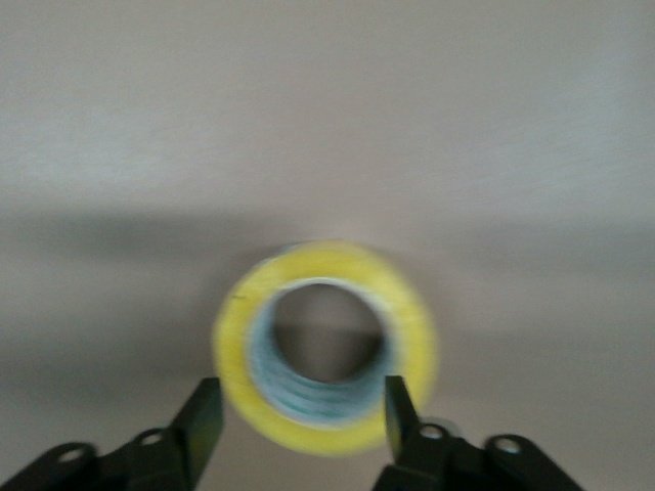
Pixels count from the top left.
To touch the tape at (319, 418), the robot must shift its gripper 6mm to the right, 36mm down and 40mm forward.
